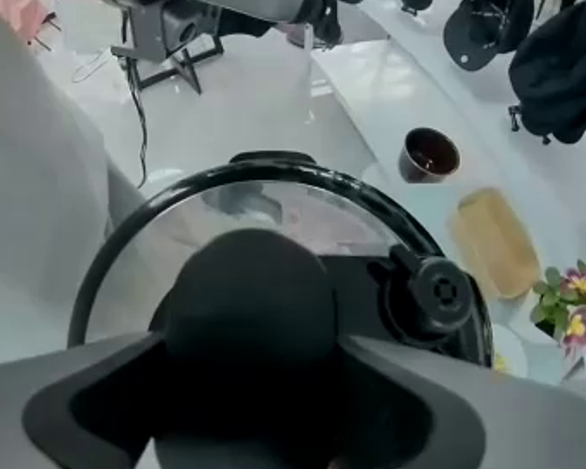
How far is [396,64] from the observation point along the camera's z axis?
4.049 feet

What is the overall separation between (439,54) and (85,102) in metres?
2.070

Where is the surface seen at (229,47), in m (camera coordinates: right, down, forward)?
(-0.423, -1.330, 1.550)

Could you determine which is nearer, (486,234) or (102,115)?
(486,234)

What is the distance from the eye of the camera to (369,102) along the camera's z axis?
44.13 inches

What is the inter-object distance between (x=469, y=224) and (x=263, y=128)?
1136 millimetres

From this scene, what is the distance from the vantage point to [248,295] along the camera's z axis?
96 mm

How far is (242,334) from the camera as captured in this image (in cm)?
9.2

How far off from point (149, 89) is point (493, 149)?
179.9 centimetres

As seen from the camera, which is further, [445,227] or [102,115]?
[102,115]

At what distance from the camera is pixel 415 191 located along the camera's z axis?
16.99 inches

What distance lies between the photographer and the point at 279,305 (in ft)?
0.321

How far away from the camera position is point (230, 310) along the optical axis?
0.093m

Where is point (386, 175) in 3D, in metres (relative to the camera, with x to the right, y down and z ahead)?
(0.378, -0.230, 1.020)

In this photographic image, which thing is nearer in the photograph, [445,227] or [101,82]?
[445,227]

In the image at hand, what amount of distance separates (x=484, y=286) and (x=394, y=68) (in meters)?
1.313

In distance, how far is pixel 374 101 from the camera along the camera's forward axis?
1.123m
